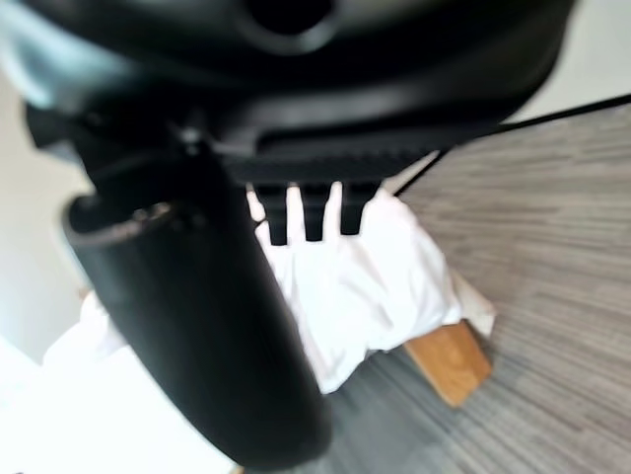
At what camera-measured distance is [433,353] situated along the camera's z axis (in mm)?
697

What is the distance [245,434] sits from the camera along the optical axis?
80 mm

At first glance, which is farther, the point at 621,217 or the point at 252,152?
the point at 621,217

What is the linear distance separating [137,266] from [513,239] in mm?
1350

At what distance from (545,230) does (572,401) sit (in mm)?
642

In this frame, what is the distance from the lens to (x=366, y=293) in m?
0.60

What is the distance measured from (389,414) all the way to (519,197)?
1.09 m

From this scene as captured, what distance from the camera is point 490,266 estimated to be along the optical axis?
111.2 cm

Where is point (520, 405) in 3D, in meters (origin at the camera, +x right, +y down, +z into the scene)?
(0.489, 0.384, 0.700)

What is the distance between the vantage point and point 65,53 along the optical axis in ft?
0.15

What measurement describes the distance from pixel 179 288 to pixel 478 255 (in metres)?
1.33

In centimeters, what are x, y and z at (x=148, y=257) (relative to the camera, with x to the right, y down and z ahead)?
(-3.4, 0.3, 6.0)

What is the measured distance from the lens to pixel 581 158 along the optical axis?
125.4 centimetres

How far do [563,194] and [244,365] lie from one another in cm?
147.9

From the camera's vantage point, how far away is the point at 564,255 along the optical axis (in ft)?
3.07

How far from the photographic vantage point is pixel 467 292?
67.3 centimetres

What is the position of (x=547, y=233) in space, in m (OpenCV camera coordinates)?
(0.828, -0.037, 1.052)

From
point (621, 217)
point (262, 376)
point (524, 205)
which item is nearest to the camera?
point (262, 376)

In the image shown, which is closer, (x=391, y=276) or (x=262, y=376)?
(x=262, y=376)

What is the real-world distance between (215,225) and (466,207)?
1.69 metres

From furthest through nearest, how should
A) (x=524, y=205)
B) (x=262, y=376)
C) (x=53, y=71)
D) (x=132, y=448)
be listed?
(x=524, y=205) → (x=132, y=448) → (x=262, y=376) → (x=53, y=71)

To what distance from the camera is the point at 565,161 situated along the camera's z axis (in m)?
1.30

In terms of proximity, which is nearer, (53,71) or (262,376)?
(53,71)
